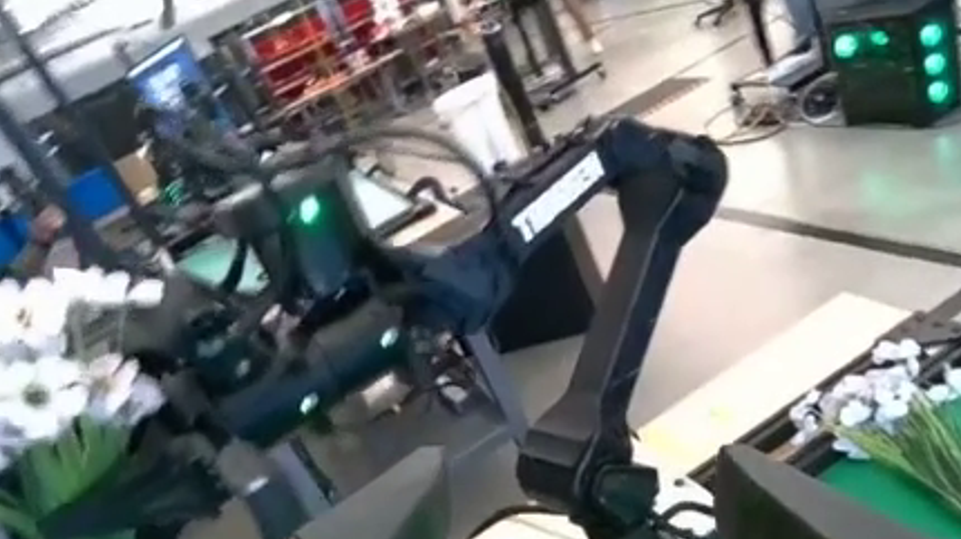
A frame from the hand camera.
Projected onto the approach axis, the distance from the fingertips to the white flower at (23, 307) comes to 22.5 cm.
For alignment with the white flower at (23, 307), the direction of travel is left.
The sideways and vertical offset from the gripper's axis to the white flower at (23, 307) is 23.9 cm left and 4.1 cm down.
